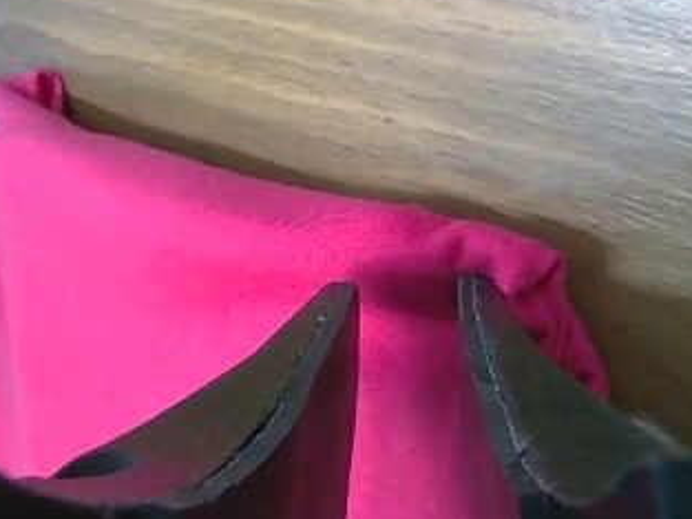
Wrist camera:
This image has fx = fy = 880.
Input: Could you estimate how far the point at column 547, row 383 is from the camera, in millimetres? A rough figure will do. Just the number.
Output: 96
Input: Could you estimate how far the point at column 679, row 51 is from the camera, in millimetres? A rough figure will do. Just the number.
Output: 119
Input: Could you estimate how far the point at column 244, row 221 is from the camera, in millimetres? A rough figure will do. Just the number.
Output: 191
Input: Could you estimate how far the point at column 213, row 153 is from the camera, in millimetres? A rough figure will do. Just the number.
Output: 215
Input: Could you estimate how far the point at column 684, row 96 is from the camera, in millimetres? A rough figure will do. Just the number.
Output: 120
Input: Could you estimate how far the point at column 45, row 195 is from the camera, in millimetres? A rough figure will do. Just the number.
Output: 255
